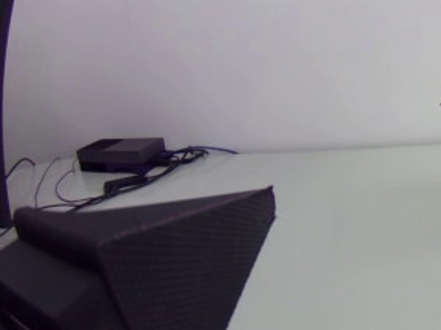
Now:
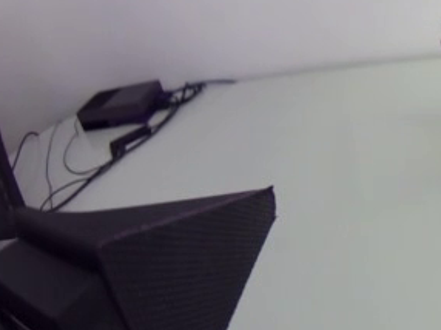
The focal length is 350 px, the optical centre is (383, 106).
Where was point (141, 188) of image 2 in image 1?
hidden
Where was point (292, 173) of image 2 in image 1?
[286, 230]
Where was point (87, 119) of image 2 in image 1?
[85, 159]
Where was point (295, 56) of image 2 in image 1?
[299, 132]
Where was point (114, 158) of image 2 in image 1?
[107, 195]
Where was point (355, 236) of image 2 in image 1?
[344, 284]
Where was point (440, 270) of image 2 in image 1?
[436, 317]
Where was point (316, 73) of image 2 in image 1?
[318, 151]
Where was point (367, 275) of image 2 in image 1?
[354, 319]
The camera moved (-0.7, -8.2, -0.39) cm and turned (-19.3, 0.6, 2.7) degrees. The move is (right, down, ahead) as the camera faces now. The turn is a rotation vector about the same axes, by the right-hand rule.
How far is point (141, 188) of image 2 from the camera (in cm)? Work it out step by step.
Match in image 1: hidden, so can't triangulate
Depth by eye ≈ 47.7 cm
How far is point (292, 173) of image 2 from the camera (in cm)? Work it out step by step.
Match in image 1: (286, 230)
Lens distortion: too large to triangulate
Depth by eye ≈ 49.7 cm
